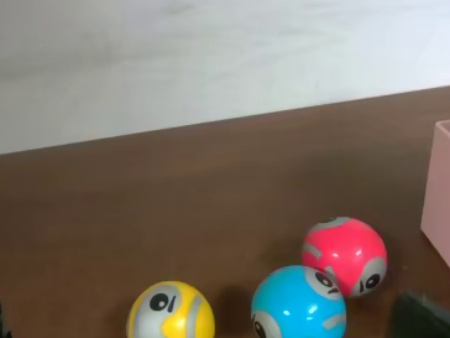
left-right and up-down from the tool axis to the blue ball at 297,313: 2.2 inches right / 4.1 inches down
